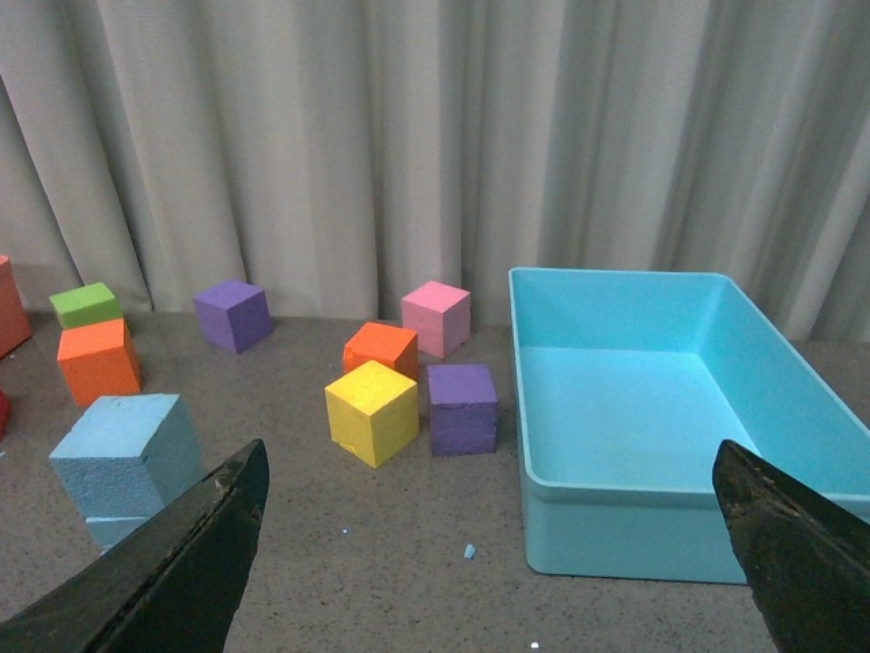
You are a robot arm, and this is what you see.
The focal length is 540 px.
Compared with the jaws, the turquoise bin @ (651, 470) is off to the right.
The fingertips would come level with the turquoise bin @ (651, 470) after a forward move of 10.8in.
